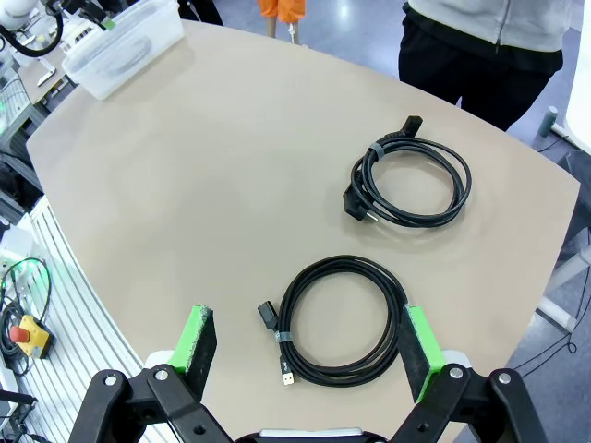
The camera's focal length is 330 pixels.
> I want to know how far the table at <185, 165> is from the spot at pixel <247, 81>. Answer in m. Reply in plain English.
~0.213m
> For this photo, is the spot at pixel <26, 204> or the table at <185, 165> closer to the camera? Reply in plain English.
The nearer one is the table at <185, 165>.
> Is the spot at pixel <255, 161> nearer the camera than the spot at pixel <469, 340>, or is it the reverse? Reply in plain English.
Going with the spot at pixel <469, 340>.
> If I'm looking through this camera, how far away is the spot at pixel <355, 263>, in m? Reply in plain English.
It's about 0.387m away.
